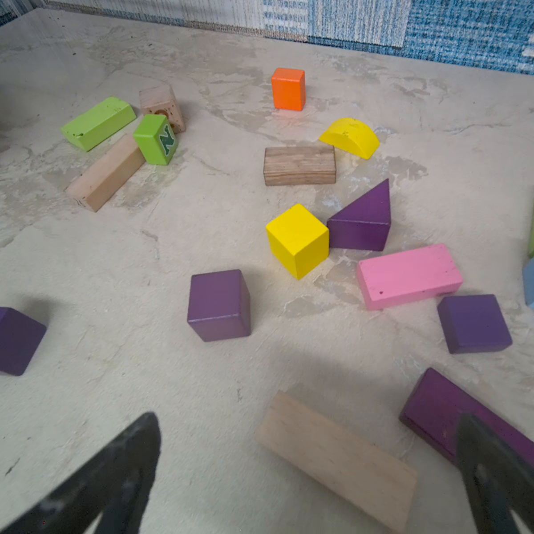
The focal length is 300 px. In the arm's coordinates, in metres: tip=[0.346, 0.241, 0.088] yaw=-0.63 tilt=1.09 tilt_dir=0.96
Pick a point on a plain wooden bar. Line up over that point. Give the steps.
Plain wooden bar: pixel (337, 457)
Going straight down, the gripper lands at: (314, 457)
Gap right in the picture ≈ 0.011 m
Gap up in the picture ≈ 0.000 m
Picture right, in the arm's axes = (cos(yaw), sin(yaw)) = (cos(-0.63), sin(-0.63)) = (0.808, -0.589)
Picture up, in the arm's axes = (-sin(yaw), cos(yaw)) = (0.589, 0.808)
Move = gap right · picture right + gap up · picture up = 0.011 · (0.808, -0.589) + 0.000 · (0.589, 0.808) = (0.009, -0.006) m
New position = tip + move = (0.346, 0.241) + (0.009, -0.006) = (0.355, 0.235) m
Distance to move = √(0.009² + (-0.006)²) = 0.011 m
Lined up before moving (within 0.02 m)? 0.011 < 0.02, so yes
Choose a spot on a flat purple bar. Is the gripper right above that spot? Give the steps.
Flat purple bar: pixel (441, 406)
Going straight down, the gripper lands at: (314, 457)
Gap right in the picture ≈ 0.065 m
Gap up in the picture ≈ 0.021 m
Picture right, in the arm's axes = (cos(yaw), sin(yaw)) = (cos(-0.63), sin(-0.63)) = (0.808, -0.589)
Picture up, in the arm's axes = (-sin(yaw), cos(yaw)) = (0.589, 0.808)
Move = gap right · picture right + gap up · picture up = 0.065 · (0.808, -0.589) + 0.021 · (0.589, 0.808) = (0.065, -0.021) m
New position = tip + move = (0.346, 0.241) + (0.065, -0.021) = (0.411, 0.220) m
Distance to move = √(0.065² + (-0.021)²) = 0.068 m
Lined up (within 0.02 m)? 0.068 ≥ 0.02, so no
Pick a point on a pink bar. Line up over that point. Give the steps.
Pink bar: pixel (409, 275)
Going straight down, the gripper lands at: (314, 457)
Gap right in the picture ≈ 0.060 m
Gap up in the picture ≈ 0.094 m
Picture right, in the arm's axes = (cos(yaw), sin(yaw)) = (cos(-0.63), sin(-0.63)) = (0.808, -0.589)
Picture up, in the arm's axes = (-sin(yaw), cos(yaw)) = (0.589, 0.808)
Move = gap right · picture right + gap up · picture up = 0.060 · (0.808, -0.589) + 0.094 · (0.589, 0.808) = (0.104, 0.041) m
New position = tip + move = (0.346, 0.241) + (0.104, 0.041) = (0.450, 0.282) m
Distance to move = √(0.104² + 0.041²) = 0.112 m
Lined up before moving (within 0.02 m)? 0.112 ≥ 0.02, so no
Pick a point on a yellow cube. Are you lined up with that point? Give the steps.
Yellow cube: pixel (296, 240)
Going straight down, the gripper lands at: (314, 457)
Gap right in the picture ≈ -0.011 m
Gap up in the picture ≈ 0.108 m
Picture right, in the arm's axes = (cos(yaw), sin(yaw)) = (cos(-0.63), sin(-0.63)) = (0.808, -0.589)
Picture up, in the arm's axes = (-sin(yaw), cos(yaw)) = (0.589, 0.808)
Move = gap right · picture right + gap up · picture up = -0.011 · (0.808, -0.589) + 0.108 · (0.589, 0.808) = (0.055, 0.094) m
New position = tip + move = (0.346, 0.241) + (0.055, 0.094) = (0.401, 0.335) m
Distance to move = √(0.055² + 0.094²) = 0.109 m
Lined up (within 0.02 m)? 0.109 ≥ 0.02, so no
